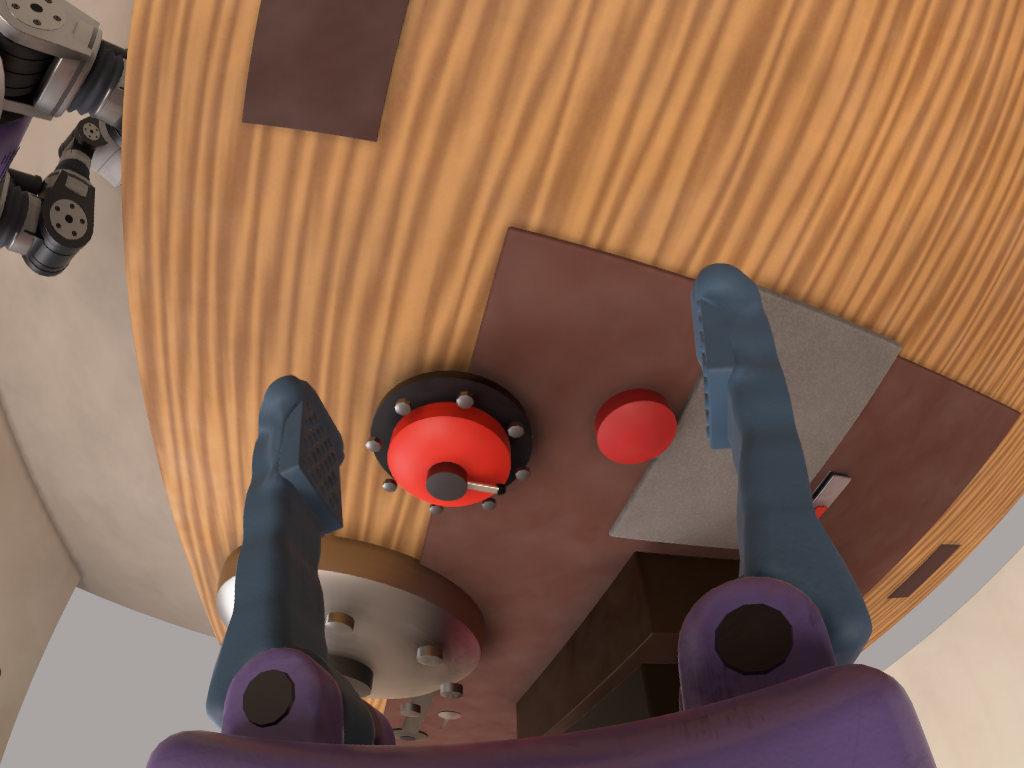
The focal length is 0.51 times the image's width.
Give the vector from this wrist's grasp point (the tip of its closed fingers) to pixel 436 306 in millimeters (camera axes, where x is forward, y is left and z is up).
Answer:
(171, 43, 41)

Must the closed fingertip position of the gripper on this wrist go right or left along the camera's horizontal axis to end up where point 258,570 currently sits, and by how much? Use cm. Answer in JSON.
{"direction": "left", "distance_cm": 4.3}

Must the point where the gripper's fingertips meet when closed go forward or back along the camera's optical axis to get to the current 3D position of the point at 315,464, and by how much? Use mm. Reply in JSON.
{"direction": "back", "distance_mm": 20}

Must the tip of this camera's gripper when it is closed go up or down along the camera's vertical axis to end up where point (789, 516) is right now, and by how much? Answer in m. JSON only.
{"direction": "down", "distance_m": 0.024}

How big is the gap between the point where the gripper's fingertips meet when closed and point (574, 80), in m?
0.18

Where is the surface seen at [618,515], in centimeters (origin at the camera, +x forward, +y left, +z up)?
(41.3, -8.8, -10.8)

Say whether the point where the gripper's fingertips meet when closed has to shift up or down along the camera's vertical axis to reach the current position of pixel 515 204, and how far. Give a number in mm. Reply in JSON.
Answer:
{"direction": "up", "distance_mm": 93}

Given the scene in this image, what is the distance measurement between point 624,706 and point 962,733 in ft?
3.07

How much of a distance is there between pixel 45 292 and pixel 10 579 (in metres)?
1.34

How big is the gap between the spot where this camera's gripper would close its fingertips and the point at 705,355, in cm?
5.5

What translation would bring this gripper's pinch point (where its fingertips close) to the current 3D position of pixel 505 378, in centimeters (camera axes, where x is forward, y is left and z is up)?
(19.7, 0.2, -0.2)

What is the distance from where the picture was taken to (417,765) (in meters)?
0.04

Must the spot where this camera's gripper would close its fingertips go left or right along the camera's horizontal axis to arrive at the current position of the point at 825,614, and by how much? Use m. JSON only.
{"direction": "right", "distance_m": 0.041}

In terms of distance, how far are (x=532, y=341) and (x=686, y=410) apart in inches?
4.75

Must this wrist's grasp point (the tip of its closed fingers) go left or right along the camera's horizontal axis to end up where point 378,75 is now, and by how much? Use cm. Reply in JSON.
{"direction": "left", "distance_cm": 6.5}

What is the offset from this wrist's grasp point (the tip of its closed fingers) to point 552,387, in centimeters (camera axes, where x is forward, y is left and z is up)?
(20.2, -2.9, -0.8)

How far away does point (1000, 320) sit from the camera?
313 millimetres

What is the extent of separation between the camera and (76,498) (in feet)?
5.16

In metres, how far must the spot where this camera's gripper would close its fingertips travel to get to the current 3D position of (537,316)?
0.18

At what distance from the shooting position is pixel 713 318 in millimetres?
106
